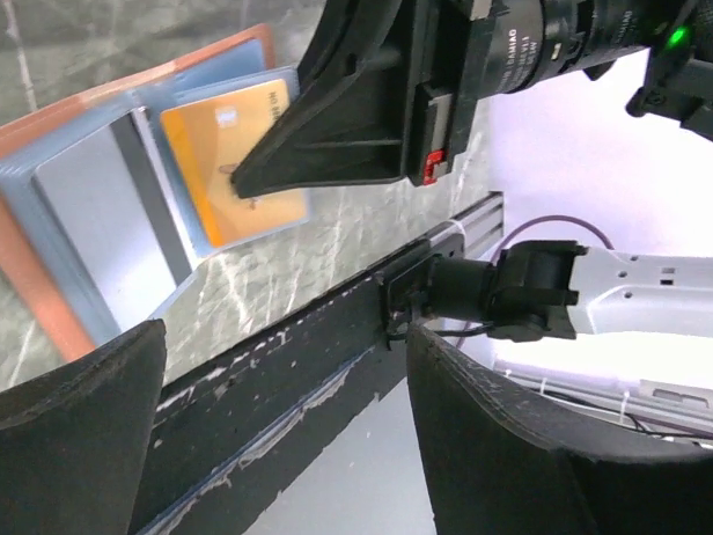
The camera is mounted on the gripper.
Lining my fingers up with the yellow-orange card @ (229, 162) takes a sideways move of 3 centimetres to the left.
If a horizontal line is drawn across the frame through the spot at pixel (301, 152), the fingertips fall below it.
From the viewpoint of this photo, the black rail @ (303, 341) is 36 centimetres away.
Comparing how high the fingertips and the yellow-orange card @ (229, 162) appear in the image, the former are lower.
